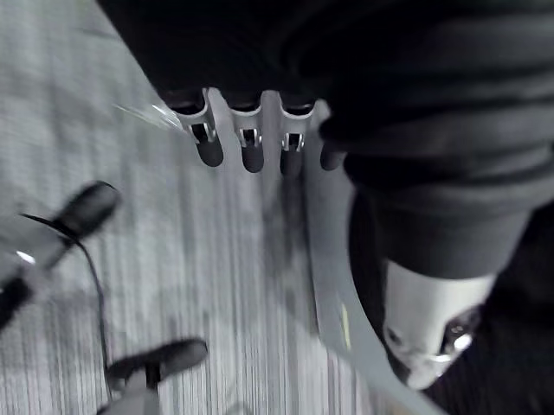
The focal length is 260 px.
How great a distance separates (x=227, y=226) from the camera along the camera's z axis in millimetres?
610

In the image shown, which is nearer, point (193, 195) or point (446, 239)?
point (446, 239)

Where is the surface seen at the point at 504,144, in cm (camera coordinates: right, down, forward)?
(7.0, -2.2, 8.4)

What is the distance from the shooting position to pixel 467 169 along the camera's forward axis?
3.57 inches

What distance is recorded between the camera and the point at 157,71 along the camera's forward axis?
83mm

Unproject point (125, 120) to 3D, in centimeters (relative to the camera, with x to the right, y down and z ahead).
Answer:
(-30.5, -18.2, 50.5)

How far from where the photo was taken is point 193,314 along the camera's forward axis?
0.586m

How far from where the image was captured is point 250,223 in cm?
63.7

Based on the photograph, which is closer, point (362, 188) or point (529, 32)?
point (529, 32)

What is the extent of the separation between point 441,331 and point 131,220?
1.769 ft

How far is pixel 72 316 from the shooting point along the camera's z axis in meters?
0.481

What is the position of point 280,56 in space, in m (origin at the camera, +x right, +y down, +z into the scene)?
(-0.001, -0.038, 0.063)

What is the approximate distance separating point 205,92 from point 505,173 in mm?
123

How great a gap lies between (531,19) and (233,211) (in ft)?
1.913

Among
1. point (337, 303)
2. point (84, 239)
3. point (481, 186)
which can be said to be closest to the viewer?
point (481, 186)

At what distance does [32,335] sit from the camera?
45.2 cm

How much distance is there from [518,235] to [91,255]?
1.952 ft

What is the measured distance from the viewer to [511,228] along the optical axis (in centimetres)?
10.6

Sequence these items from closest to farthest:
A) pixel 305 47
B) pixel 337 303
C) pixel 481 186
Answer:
pixel 305 47 < pixel 481 186 < pixel 337 303

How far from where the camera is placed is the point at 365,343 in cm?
56.9

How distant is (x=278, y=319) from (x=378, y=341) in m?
0.261

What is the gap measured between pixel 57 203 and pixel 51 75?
0.727 feet

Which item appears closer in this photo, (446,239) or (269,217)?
(446,239)
